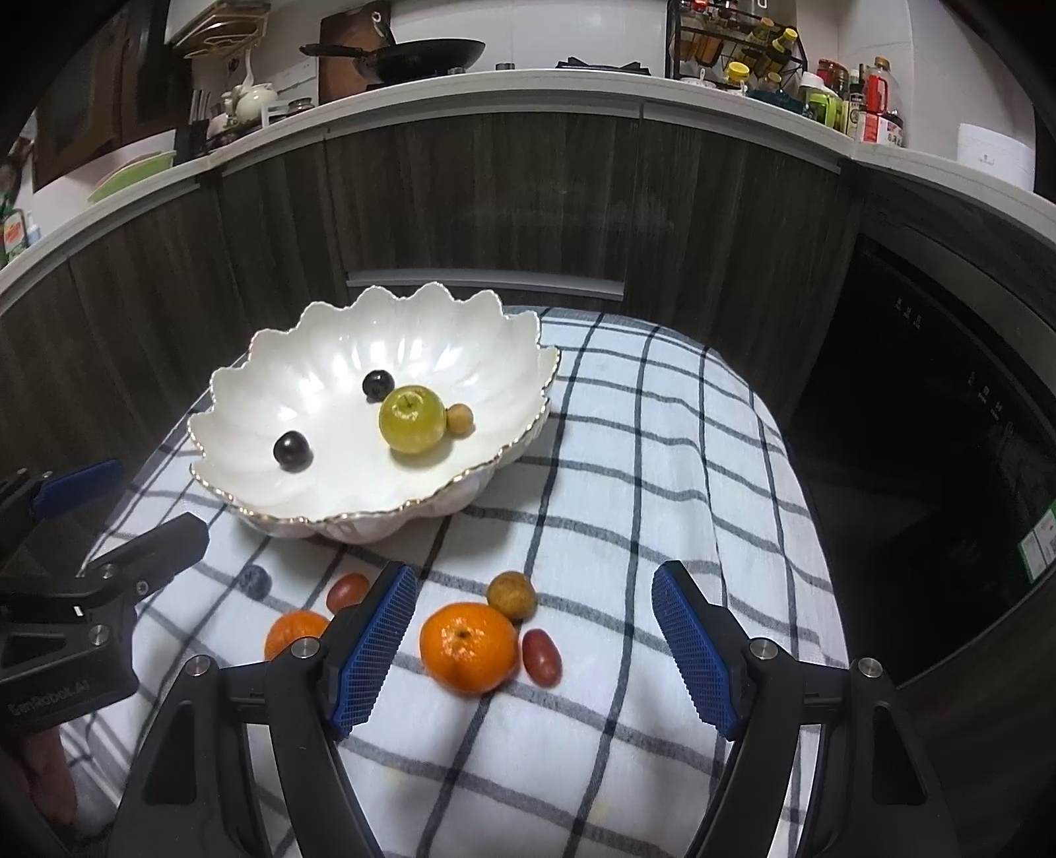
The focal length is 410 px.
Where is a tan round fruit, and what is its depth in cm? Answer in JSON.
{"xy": [511, 594], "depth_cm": 19.7}
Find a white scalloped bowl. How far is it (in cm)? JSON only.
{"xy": [298, 379], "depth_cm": 33.4}
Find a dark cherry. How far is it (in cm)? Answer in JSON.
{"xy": [291, 451], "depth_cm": 26.5}
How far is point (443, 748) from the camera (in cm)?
15.3
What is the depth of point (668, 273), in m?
0.65
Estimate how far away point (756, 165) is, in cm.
46.7
